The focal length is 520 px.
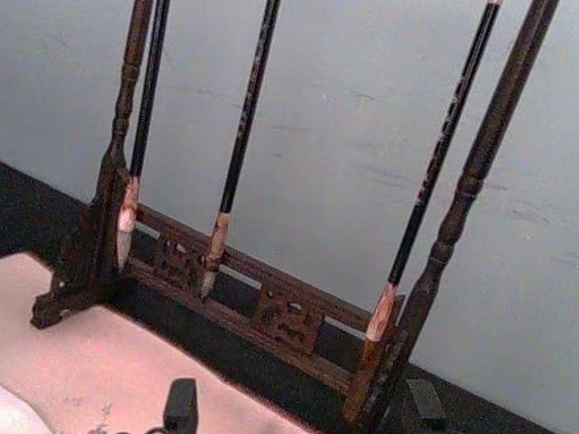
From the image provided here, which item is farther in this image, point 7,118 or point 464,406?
point 7,118

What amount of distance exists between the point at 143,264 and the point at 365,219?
20.9cm

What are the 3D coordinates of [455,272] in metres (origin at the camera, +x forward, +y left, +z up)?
(0.463, -0.147, -0.049)

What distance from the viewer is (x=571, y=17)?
0.39 meters

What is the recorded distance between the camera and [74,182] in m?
0.67

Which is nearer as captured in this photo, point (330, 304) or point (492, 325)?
point (330, 304)

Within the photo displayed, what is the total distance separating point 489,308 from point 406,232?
0.678 feet

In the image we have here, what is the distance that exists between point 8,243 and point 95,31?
0.872 feet

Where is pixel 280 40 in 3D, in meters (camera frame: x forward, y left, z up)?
(0.498, 0.009, 0.168)

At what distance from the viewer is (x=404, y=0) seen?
0.44 meters

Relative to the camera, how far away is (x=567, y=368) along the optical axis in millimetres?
434

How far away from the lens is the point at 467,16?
42.0 cm

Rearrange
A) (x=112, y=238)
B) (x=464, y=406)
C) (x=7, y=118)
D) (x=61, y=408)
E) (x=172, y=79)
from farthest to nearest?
(x=7, y=118)
(x=172, y=79)
(x=464, y=406)
(x=112, y=238)
(x=61, y=408)

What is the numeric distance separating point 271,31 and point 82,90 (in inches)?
15.91

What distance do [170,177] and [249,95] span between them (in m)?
0.29

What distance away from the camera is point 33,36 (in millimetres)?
655

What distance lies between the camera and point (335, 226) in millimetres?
509

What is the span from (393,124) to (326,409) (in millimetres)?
248

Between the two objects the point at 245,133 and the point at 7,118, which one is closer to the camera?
the point at 245,133

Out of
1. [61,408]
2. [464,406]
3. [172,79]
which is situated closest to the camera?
[61,408]

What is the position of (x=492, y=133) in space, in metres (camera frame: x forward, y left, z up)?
(0.273, -0.105, 0.043)

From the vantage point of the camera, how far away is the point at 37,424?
30.2cm

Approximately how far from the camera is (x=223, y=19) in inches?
20.57
